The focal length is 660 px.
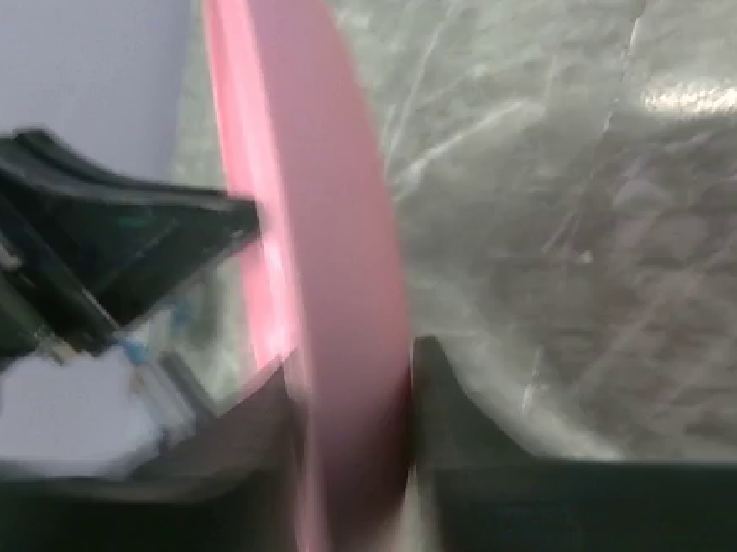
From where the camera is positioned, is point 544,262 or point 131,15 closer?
point 544,262

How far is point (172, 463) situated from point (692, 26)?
0.239m

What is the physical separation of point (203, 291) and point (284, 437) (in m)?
0.534

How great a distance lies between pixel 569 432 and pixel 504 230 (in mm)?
96

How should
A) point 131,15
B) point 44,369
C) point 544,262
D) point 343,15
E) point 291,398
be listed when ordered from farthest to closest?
1. point 44,369
2. point 131,15
3. point 343,15
4. point 544,262
5. point 291,398

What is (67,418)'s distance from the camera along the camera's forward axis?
761 millimetres

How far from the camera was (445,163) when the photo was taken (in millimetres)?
343

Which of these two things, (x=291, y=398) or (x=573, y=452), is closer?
(x=291, y=398)

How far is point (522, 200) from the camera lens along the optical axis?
301 millimetres

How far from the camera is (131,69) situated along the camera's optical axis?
2.179ft

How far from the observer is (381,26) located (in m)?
0.387

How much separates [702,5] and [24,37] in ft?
1.929

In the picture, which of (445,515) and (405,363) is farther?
(405,363)

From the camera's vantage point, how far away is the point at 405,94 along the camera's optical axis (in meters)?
0.369

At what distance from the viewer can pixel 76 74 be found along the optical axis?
2.098 ft

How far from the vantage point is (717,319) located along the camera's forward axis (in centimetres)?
22.8

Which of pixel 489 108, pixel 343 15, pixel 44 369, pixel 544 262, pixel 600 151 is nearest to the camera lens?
pixel 600 151

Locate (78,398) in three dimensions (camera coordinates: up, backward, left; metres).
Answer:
(-0.139, -0.761, 0.330)

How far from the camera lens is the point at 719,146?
22.7 centimetres

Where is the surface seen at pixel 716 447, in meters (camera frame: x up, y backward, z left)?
(-0.061, -0.229, -0.123)

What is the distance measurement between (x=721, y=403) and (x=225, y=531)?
213 mm

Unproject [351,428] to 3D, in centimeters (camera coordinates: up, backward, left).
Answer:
(-2.4, -10.6, 0.3)

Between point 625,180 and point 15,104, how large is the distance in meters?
0.575
